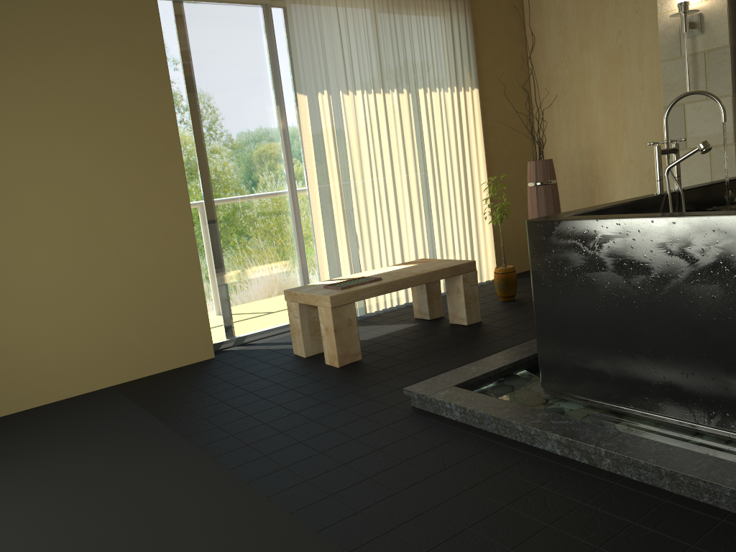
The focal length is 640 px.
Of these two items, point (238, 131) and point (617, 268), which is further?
point (238, 131)

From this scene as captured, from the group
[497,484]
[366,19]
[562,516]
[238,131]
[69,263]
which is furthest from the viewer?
[366,19]

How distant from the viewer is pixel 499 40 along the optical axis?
5462mm

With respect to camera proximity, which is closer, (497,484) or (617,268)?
(497,484)

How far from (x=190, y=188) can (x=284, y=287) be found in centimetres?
95

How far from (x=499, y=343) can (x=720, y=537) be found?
199cm

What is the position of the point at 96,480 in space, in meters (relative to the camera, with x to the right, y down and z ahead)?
(-1.03, 0.81, 2.41)

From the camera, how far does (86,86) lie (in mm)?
3554

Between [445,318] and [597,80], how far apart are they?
2.44 m

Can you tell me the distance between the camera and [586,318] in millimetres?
2406

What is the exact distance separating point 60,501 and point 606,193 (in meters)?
4.54

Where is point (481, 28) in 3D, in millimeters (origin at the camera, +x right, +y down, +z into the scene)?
(947, -1991, 5332)

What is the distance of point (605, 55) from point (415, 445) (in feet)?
13.0

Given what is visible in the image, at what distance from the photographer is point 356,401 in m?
2.91

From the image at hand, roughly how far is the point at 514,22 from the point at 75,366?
444 cm

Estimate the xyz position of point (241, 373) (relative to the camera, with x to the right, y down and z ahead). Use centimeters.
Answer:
(-72, 61, 361)

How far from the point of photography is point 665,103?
443 cm

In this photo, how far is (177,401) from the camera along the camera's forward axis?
3.25 meters

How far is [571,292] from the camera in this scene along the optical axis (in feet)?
8.01

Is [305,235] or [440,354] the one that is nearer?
[440,354]

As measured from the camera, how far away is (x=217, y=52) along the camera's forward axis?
4.17 meters

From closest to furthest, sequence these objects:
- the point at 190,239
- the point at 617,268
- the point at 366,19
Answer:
the point at 617,268 → the point at 190,239 → the point at 366,19

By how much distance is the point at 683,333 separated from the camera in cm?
211
